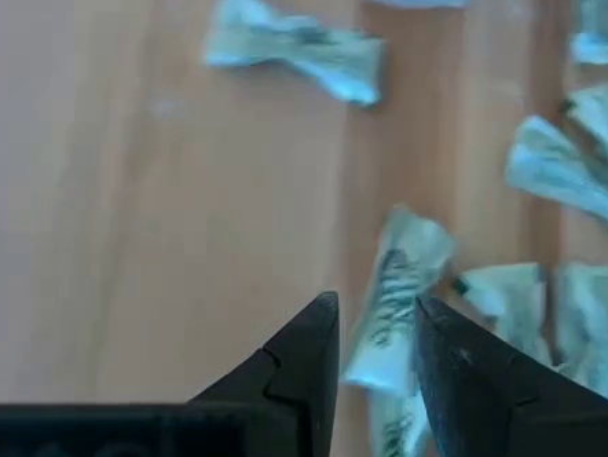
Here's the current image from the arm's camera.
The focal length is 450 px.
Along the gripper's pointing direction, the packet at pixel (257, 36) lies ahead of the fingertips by 0.075 meters.
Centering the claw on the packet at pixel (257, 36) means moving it 0.040 meters to the left and 0.070 meters up.
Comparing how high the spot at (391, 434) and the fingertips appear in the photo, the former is lower.
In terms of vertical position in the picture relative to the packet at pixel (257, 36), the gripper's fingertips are further down.
